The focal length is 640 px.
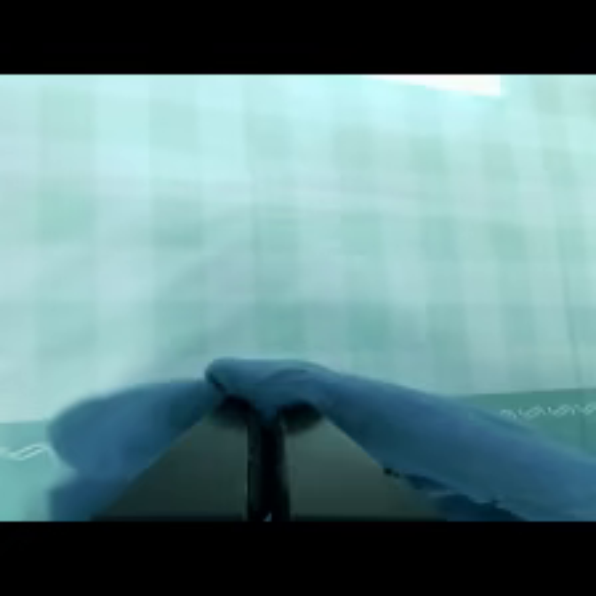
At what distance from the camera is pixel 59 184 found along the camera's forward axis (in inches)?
17.70

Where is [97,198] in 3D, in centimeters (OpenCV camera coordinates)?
(-12.9, -7.9, 45.8)

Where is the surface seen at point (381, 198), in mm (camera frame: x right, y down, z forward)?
(90, -95, 550)

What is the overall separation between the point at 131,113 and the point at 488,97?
0.35 m

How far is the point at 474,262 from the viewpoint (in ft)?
1.87

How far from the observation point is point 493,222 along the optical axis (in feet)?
1.93

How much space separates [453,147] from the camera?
0.59 metres

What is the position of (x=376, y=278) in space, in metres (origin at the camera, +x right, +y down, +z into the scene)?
(0.082, -0.025, 0.526)

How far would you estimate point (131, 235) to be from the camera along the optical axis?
1.509 ft

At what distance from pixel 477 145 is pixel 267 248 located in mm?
251

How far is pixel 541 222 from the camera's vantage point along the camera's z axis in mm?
611

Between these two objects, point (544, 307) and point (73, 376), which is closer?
point (73, 376)

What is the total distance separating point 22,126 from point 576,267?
503 mm

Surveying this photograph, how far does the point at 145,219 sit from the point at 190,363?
0.361 ft

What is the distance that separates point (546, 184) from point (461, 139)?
0.332 feet

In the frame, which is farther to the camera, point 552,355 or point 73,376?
point 552,355

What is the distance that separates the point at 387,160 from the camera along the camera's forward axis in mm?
563

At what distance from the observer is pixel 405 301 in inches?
20.96

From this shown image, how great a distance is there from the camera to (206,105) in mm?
513

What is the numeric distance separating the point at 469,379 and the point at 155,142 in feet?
1.06
